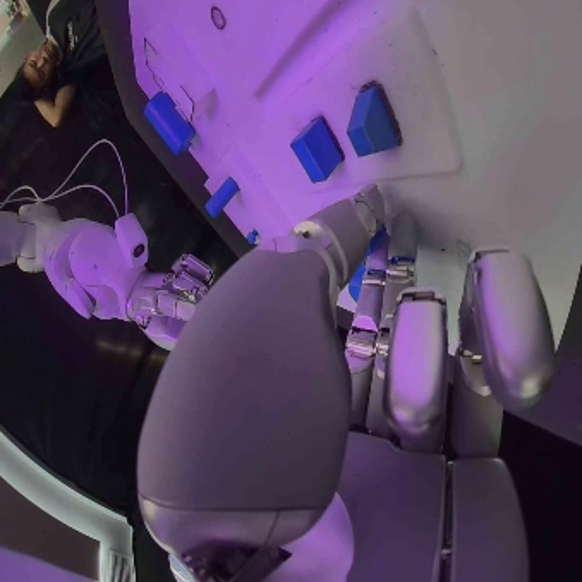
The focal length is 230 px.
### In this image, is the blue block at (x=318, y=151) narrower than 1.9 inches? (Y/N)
Y

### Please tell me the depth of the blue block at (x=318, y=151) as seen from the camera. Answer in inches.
4.3 inches

